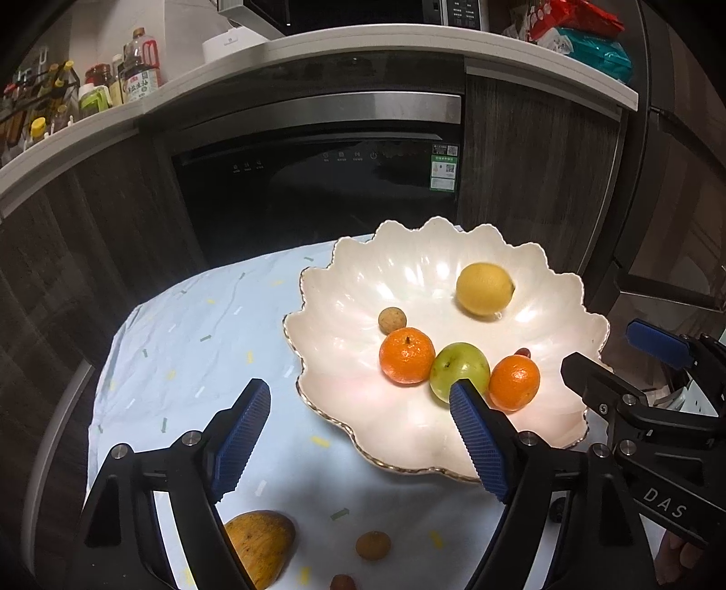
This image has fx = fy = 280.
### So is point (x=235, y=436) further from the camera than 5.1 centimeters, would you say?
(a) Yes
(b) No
(a)

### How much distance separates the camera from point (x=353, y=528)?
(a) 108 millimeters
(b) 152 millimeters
(b)

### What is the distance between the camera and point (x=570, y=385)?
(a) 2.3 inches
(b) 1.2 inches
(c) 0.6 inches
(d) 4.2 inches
(d)

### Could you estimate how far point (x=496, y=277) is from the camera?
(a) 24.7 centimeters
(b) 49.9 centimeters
(a)

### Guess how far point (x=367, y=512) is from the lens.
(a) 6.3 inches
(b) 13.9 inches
(a)

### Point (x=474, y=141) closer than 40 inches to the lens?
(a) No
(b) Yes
(b)

